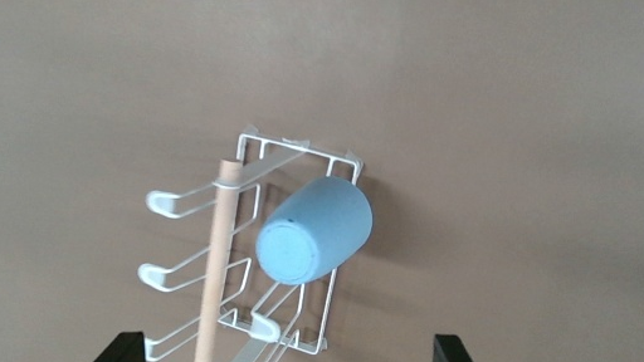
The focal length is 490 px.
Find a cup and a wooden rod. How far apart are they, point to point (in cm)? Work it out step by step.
Cup: pixel (312, 230), depth ≈ 36.4 cm
Wooden rod: pixel (211, 306), depth ≈ 38.2 cm
Difference across the image ≈ 10.0 cm
Depth difference = 38.2 - 36.4 = 1.8 cm
Distance = sqrt(difference across the image^2 + depth difference^2) = sqrt(10.0^2 + 1.8^2) = 10.2 cm
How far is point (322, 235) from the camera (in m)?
0.371
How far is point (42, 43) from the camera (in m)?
0.587
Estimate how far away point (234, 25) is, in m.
0.516
